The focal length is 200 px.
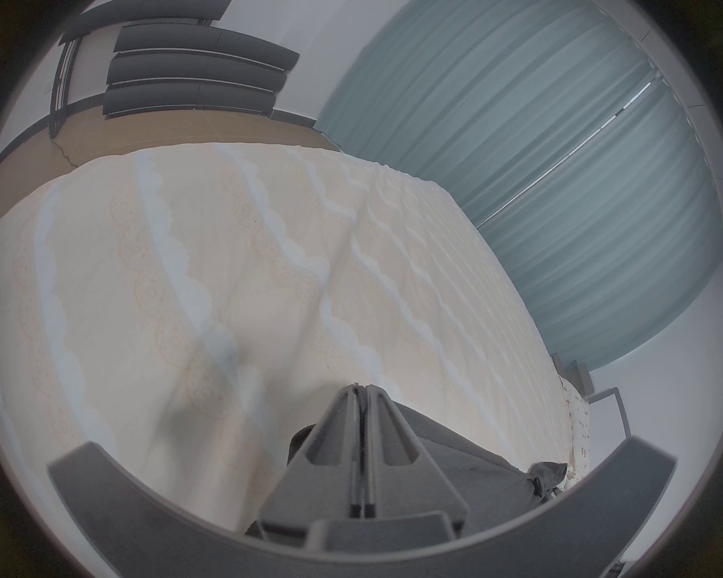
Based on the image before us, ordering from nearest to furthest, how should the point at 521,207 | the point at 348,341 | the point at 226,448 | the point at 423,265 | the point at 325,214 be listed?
the point at 226,448 < the point at 348,341 < the point at 325,214 < the point at 423,265 < the point at 521,207

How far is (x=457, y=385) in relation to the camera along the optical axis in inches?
7.14

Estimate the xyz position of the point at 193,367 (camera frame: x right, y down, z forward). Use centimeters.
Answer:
(-7.9, 3.7, 7.0)

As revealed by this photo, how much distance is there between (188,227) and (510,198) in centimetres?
154.9

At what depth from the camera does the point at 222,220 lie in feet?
0.367

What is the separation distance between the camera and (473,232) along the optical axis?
81.6cm

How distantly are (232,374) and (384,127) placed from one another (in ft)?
6.018

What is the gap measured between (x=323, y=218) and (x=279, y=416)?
0.531ft

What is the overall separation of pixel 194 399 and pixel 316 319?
0.083 metres

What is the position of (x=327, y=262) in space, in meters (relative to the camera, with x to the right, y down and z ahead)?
(-0.027, -0.021, 0.156)

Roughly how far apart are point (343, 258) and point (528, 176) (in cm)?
148.9

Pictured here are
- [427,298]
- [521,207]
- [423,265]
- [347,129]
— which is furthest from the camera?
[347,129]

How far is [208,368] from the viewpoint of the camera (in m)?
0.075

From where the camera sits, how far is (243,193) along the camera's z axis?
13.0cm

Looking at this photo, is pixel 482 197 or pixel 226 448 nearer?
pixel 226 448

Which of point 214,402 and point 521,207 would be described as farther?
point 521,207

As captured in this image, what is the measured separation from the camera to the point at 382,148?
139.3 centimetres

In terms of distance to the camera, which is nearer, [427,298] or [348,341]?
[348,341]

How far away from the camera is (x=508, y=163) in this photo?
3.110 ft

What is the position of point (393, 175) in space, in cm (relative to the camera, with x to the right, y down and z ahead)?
(7.9, -27.3, 42.7)

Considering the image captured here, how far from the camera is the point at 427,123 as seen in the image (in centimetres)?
111.8

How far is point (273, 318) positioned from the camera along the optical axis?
108 millimetres
